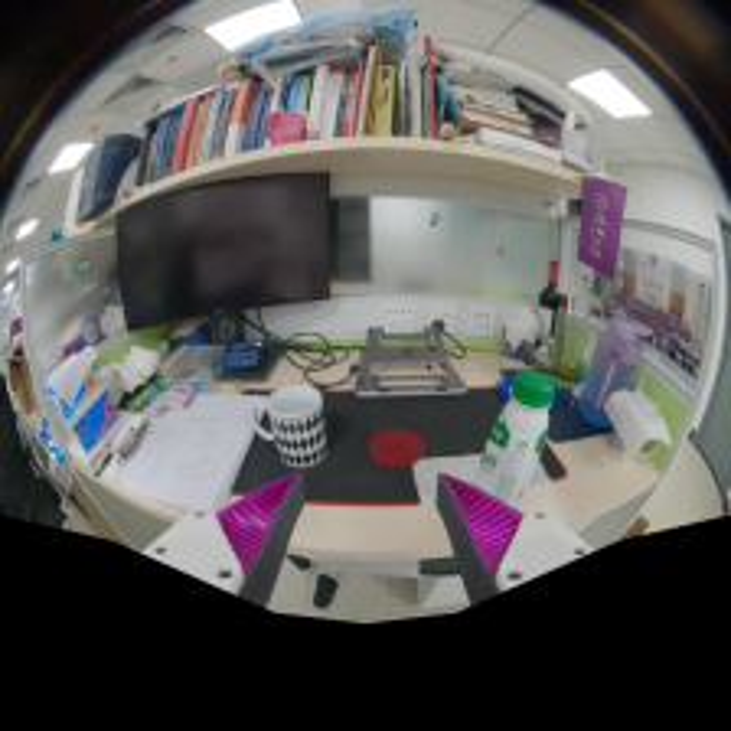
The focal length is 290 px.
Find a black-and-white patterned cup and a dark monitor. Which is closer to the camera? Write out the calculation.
Black-and-white patterned cup: at (292, 425), depth: about 35.7 cm
Dark monitor: at (223, 249), depth: about 56.0 cm
Depths: 35.7 < 56.0
Closer to the camera: black-and-white patterned cup
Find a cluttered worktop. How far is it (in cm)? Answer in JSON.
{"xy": [393, 497], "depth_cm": 34.4}
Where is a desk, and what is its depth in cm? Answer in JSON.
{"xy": [354, 530], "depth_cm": 30.0}
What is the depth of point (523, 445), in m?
0.214
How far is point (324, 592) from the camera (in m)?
0.882
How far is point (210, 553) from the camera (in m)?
0.065
